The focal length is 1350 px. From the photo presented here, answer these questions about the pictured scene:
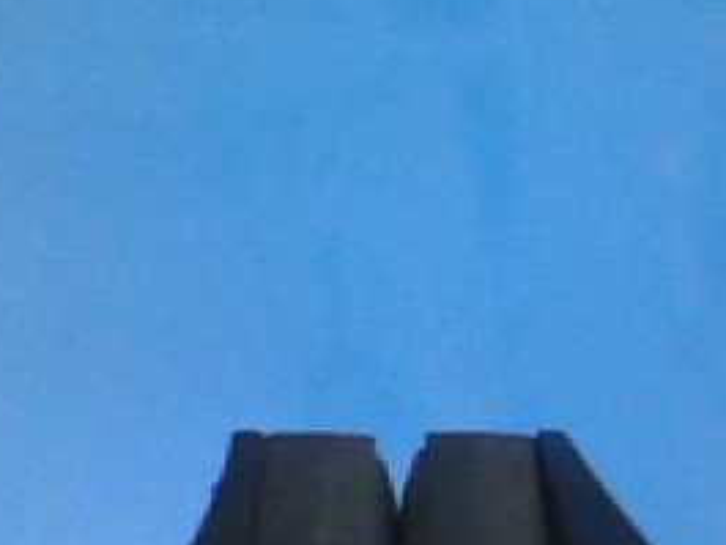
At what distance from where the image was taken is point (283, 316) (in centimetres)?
46.3

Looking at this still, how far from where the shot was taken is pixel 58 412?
488 mm

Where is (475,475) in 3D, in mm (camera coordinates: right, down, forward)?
(9, 16, 107)

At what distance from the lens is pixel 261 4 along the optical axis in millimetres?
407

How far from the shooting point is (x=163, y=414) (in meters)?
0.486

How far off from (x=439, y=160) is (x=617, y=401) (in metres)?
0.111

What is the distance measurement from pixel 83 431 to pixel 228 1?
6.77 inches

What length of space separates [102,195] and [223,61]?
63 mm

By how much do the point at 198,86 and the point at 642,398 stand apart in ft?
0.611

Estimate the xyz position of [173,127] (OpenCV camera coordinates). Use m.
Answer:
(-0.060, -0.046, 0.429)

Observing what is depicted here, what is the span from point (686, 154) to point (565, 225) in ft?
0.147

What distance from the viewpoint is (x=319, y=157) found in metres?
0.432

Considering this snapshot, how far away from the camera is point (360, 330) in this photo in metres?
0.464

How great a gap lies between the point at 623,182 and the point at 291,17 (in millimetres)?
117

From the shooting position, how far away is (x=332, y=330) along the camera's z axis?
1.523 ft

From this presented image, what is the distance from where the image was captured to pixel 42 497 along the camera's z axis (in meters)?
0.508

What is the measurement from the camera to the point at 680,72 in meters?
0.411

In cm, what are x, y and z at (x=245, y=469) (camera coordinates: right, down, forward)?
(-0.9, 1.5, 10.7)
